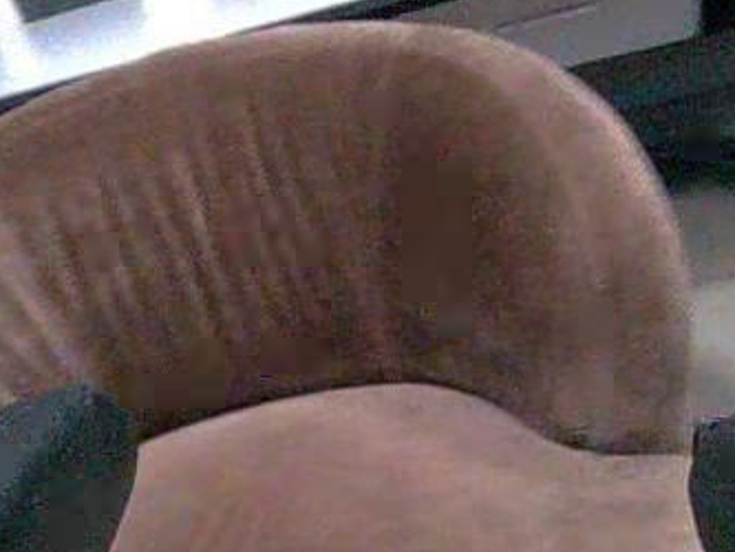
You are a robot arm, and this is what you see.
> For this image, determine the depth of pixel column 345, row 513. (Unit: mm) A rough figure will do.
753 mm
> For this image, determine the depth of pixel column 5, row 91. (Unit: mm) A rough figure will do.
1102 mm
> For this image, determine the depth of pixel column 93, row 431. (Unit: mm) A rough figure will do.
88 mm
> For this image, determine the depth of pixel column 38, row 226. (Unit: mm) A rough figure will do.
920 mm
> For this image, determine the depth of pixel column 574, row 213. (Unit: mm) A rough figure will do.
740 mm
